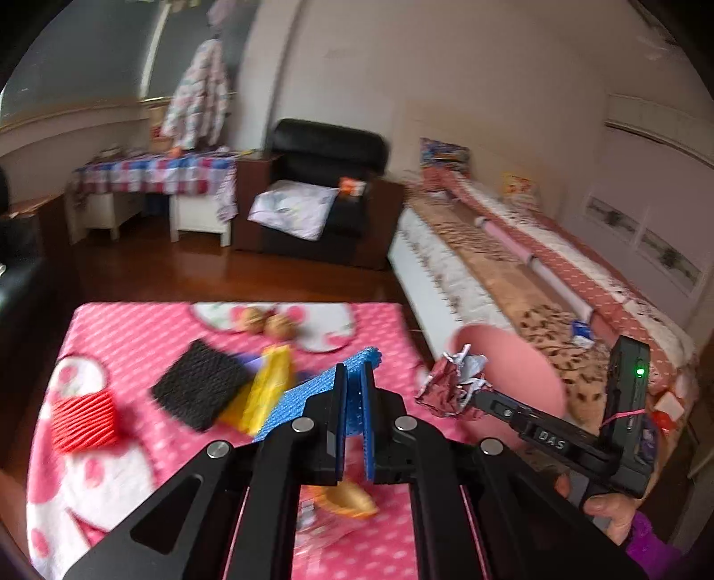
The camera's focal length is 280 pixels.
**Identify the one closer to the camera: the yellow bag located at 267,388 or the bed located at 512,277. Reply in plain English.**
Checking the yellow bag located at 267,388 against the bed located at 512,277, the one with less depth is the yellow bag.

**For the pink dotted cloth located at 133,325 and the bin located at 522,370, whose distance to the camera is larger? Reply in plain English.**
Between the pink dotted cloth located at 133,325 and the bin located at 522,370, the one lying at greater depth is the bin.

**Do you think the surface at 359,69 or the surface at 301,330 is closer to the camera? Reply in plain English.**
Between the surface at 359,69 and the surface at 301,330, the one that comes first in depth is the surface at 301,330.

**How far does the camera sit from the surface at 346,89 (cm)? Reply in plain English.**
The surface at 346,89 has a depth from the camera of 157.1 cm.

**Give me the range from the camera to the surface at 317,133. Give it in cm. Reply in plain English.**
From the viewpoint of this photo, the surface at 317,133 is 161.8 cm away.

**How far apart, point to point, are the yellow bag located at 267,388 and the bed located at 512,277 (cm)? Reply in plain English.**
The direct distance between the yellow bag located at 267,388 and the bed located at 512,277 works out to 77.0 cm.

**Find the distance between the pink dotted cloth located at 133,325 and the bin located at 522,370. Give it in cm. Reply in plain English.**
The actual distance between the pink dotted cloth located at 133,325 and the bin located at 522,370 is close to 63.8 cm.

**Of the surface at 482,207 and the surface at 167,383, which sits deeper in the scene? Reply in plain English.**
Of the surface at 482,207 and the surface at 167,383, the one farther from the camera is the surface at 482,207.

